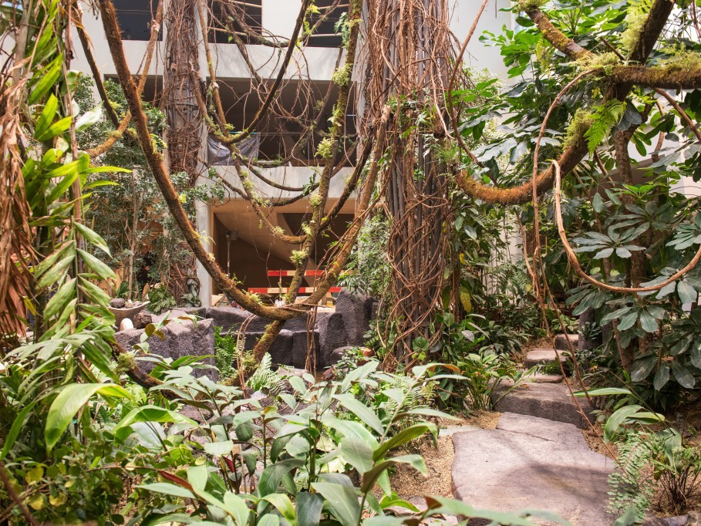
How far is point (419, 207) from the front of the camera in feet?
11.6

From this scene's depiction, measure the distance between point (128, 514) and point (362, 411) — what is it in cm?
93

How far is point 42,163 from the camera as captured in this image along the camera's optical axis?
4.30 ft

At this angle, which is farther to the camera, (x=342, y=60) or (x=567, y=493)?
(x=342, y=60)

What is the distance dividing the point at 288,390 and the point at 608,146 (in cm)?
281

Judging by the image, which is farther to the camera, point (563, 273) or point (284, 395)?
point (563, 273)

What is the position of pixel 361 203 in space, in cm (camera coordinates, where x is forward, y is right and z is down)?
(335, 7, -37)

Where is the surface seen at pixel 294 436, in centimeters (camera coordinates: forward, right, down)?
(146, -16, 48)

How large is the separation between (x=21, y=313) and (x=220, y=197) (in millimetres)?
6072

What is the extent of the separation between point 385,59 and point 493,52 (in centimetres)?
465

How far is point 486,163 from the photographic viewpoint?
2852mm

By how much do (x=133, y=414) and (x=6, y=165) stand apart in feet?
2.15

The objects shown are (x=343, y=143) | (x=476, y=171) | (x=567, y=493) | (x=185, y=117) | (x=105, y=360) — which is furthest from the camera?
(x=185, y=117)

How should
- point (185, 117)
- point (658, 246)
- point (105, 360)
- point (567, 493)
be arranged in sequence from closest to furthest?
point (105, 360) → point (567, 493) → point (658, 246) → point (185, 117)

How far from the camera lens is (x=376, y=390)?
2.94 metres

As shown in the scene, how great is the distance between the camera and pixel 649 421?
2109 mm

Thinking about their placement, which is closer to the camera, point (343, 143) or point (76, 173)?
point (76, 173)

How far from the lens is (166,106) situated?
24.6 ft

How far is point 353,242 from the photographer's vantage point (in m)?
3.07

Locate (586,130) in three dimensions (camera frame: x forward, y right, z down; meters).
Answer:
(1.88, 0.83, -0.47)

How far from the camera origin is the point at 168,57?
727cm

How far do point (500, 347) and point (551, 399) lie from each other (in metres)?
1.28

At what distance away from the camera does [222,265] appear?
40.3 feet
